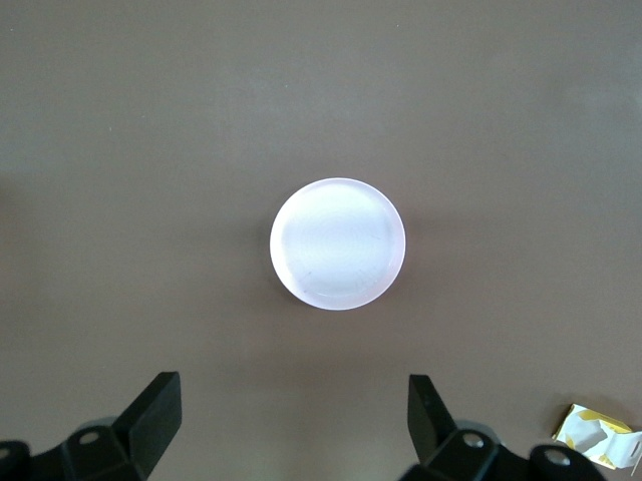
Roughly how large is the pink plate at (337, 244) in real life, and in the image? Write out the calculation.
Actual size ~ 18.6 cm
Edges: (270, 244), (405, 244)
Size in the image = 405 - 270 = 135 px
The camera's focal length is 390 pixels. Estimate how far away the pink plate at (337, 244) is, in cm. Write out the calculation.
Distance = focal length * actual size / size in the image = 390 * 18.6 / 135 = 53.7 cm
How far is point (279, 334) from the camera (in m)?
0.574
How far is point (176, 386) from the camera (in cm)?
14.5
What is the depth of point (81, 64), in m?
0.493
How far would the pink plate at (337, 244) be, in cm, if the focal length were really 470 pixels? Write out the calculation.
Distance = focal length * actual size / size in the image = 470 * 18.6 / 135 = 64.8 cm
